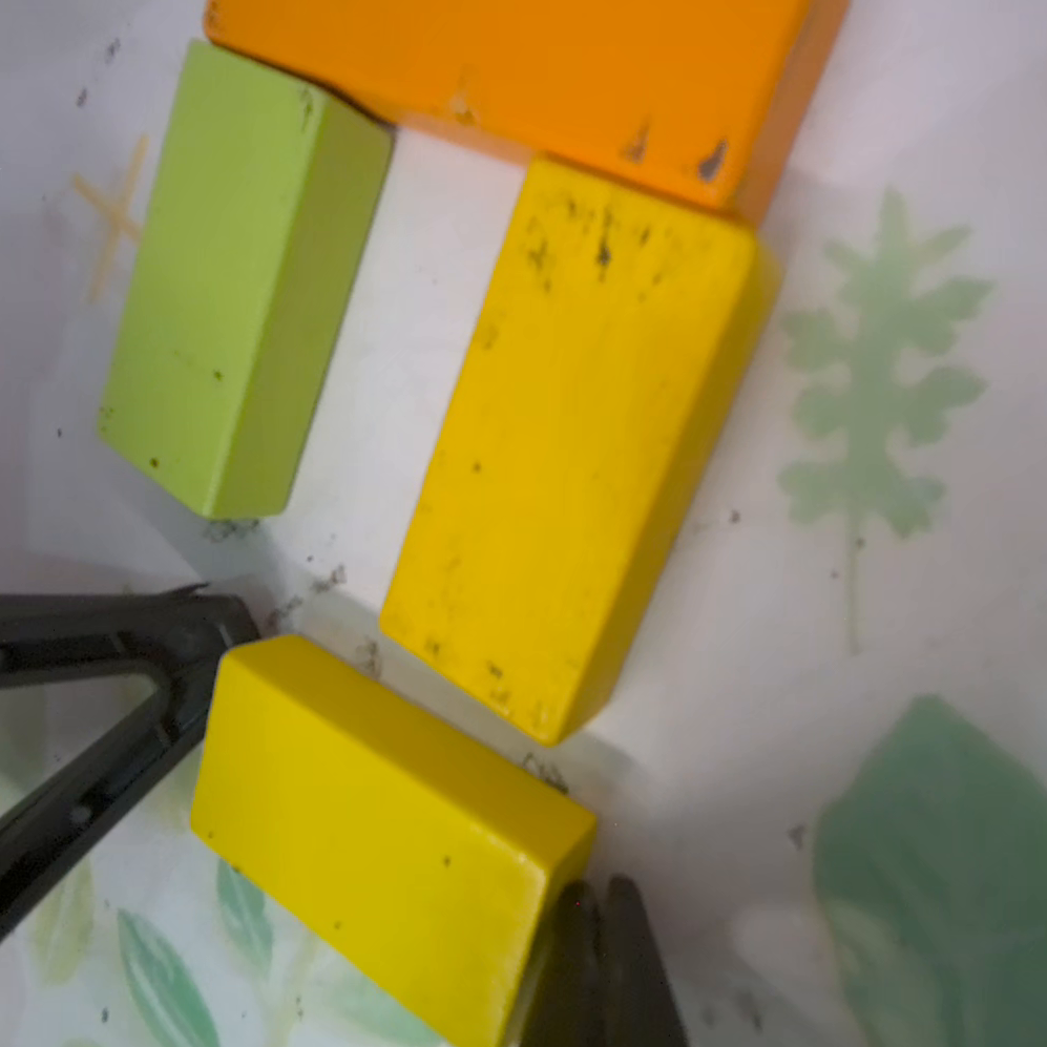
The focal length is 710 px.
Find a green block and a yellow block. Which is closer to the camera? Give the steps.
Green block: pixel (269, 183), depth ≈ 9.7 cm
Yellow block: pixel (632, 288), depth ≈ 7.7 cm
Compare the depths: 7.7 < 9.7
Closer to the camera: yellow block
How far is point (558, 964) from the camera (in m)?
0.077
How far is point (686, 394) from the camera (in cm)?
7.5
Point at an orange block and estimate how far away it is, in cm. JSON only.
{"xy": [598, 17], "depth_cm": 7.7}
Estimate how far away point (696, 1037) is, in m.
0.094
